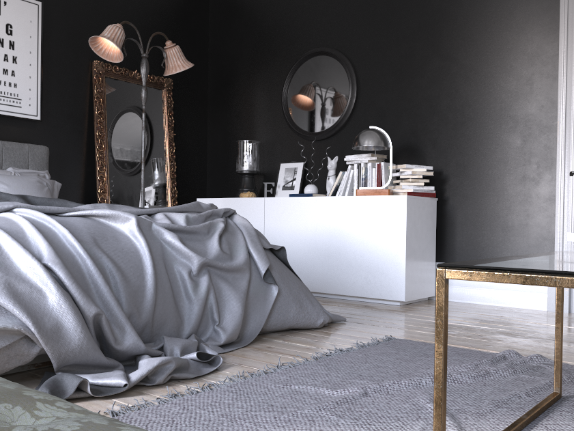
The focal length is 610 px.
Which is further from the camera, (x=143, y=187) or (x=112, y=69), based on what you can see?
(x=112, y=69)

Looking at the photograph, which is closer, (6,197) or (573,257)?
(573,257)

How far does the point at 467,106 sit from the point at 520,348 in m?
2.54

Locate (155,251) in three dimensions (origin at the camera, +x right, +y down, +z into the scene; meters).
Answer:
(-0.66, 0.18, 3.06)

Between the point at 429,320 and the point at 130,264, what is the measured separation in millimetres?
2213

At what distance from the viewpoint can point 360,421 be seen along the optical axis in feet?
6.49

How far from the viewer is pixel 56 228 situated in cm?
273

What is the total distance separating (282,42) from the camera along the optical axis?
6431 mm

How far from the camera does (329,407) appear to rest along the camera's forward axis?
2113mm

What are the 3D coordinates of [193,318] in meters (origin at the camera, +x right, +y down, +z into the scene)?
(-0.47, 0.52, 3.04)

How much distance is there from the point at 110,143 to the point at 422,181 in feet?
9.92

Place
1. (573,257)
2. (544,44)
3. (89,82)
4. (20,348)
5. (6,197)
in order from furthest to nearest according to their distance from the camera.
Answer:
(89,82)
(544,44)
(6,197)
(20,348)
(573,257)

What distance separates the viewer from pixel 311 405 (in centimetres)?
214

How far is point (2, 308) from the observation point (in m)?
2.31

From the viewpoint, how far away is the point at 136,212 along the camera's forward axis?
11.0ft

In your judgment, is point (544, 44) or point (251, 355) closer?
point (251, 355)

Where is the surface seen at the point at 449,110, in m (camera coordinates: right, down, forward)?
(1.41, -0.91, 5.26)

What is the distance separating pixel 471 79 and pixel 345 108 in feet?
4.05

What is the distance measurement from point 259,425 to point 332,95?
14.7 feet

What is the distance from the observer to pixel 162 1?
6.58 m

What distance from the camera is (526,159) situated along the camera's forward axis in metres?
4.85

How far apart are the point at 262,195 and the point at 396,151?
5.44ft

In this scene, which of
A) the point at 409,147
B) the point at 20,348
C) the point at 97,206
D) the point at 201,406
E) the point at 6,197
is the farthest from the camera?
the point at 409,147
